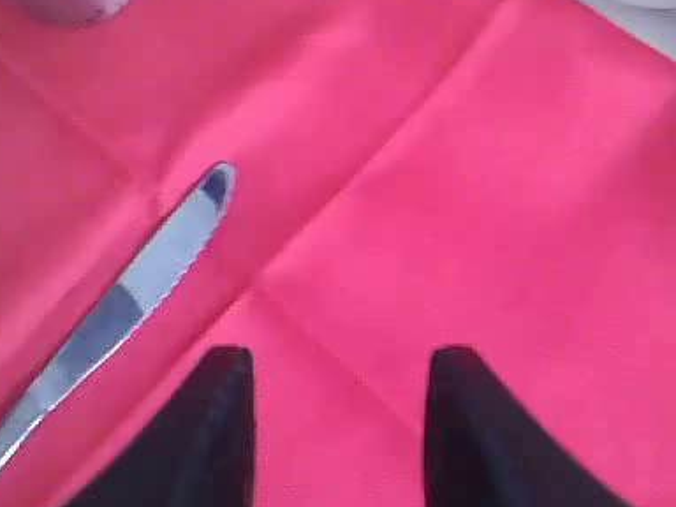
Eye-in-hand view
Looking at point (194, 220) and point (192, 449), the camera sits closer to point (192, 449).
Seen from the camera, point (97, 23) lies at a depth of 326 millimeters.
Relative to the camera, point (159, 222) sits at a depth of 307 millimeters.
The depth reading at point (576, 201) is 291 millimeters.
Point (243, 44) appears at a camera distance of 316 millimeters.
